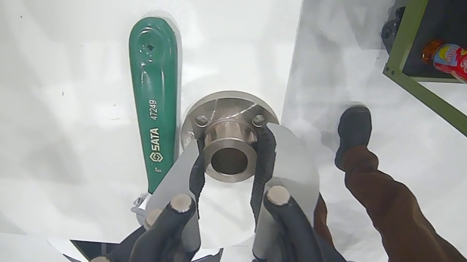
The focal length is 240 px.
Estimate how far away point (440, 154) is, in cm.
89.8
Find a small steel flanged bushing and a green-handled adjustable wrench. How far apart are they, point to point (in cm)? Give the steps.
Small steel flanged bushing: pixel (229, 119), depth ≈ 12.0 cm
Green-handled adjustable wrench: pixel (153, 49), depth ≈ 10.3 cm
Difference in the image plane ≈ 4.4 cm
Depth difference = 12.0 - 10.3 = 1.7 cm
Distance = √(difference in the image plane² + depth difference²) = √(4.4² + 1.7²) = 4.7 cm
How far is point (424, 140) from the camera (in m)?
0.861
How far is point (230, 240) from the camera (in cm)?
20.4
